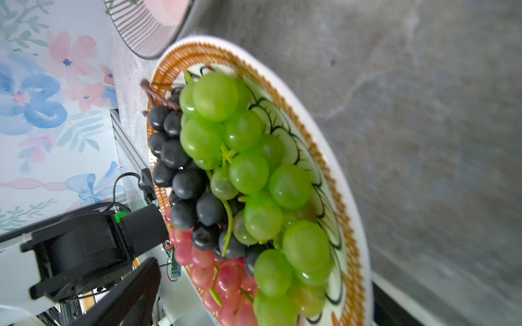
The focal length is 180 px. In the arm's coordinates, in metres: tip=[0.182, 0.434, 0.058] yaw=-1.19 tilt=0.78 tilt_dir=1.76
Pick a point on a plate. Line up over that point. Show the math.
Plate: at (198, 55)
Where the gripper would land: (296, 226)
Error right in the image ≈ -0.045 m
Error up in the image ≈ 0.099 m
Image right, in the arm's axes = (cos(yaw), sin(yaw)) = (cos(-1.19), sin(-1.19)) = (0.372, -0.928)
Image up, in the arm's axes = (-sin(yaw), cos(yaw)) = (0.928, 0.372)
Move = error right × image right + error up × image up = -0.045 × (0.372, -0.928) + 0.099 × (0.928, 0.372) = (0.075, 0.079) m
New position = tip + move = (0.182, 0.434) + (0.075, 0.079) = (0.257, 0.513) m
Length of the move = √(0.075² + 0.079²) = 0.109 m
Lined up already (within 0.02 m)? 0.109 ≥ 0.02, so no
